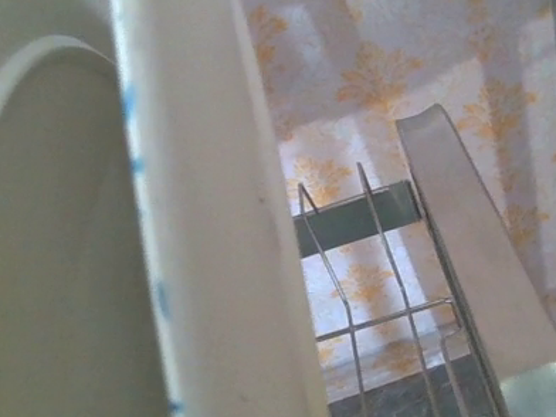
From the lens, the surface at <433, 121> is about 22 cm away.
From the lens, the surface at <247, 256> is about 6 cm away.
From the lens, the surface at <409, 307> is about 52 cm away.
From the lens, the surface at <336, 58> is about 37 cm away.
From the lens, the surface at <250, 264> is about 6 cm away.
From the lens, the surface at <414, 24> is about 36 cm away.
